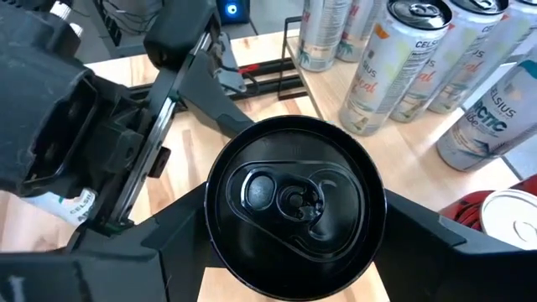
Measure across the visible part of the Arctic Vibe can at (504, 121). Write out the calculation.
Actual span: about 5.6 cm
Edges: (482, 96), (522, 141)
Apparent span = sqrt((522 - 482)^2 + (141 - 96)^2) = 60 px
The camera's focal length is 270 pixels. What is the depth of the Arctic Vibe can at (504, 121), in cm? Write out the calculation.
Distance from the camera = focal length * actual span / apparent span = 270 * 5.6 / 60 = 25.2 cm
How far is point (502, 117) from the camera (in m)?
0.250
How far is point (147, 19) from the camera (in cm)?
168.1
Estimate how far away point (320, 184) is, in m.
0.089
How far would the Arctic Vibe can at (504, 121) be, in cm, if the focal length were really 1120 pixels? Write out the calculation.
Distance from the camera = focal length * actual span / apparent span = 1120 * 5.6 / 60 = 104.5 cm
